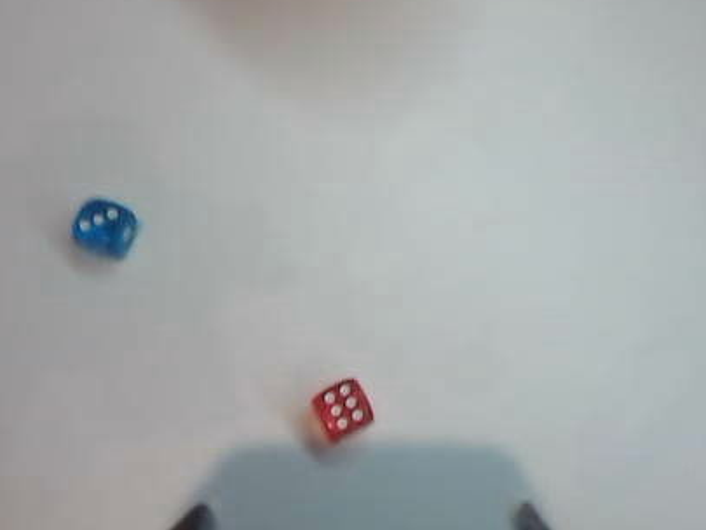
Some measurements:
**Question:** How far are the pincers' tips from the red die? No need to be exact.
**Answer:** Around 4 inches

